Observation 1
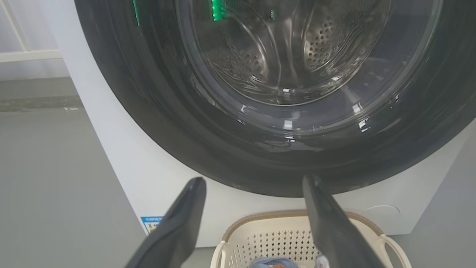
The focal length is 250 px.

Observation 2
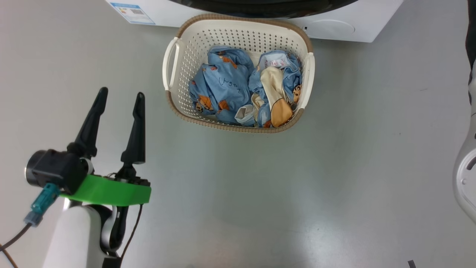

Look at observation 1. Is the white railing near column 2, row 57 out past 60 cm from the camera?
Yes.
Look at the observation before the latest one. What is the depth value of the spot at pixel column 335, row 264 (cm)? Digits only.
7.2
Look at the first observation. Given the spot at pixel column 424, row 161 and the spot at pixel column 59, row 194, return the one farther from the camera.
spot at pixel column 59, row 194
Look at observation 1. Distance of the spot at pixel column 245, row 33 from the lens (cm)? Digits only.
33.4
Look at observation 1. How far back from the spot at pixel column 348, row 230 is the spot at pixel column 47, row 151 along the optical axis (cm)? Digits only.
81.7
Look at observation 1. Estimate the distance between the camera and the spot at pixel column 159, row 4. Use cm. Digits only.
27.2
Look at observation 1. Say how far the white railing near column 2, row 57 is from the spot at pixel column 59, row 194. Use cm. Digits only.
75.9
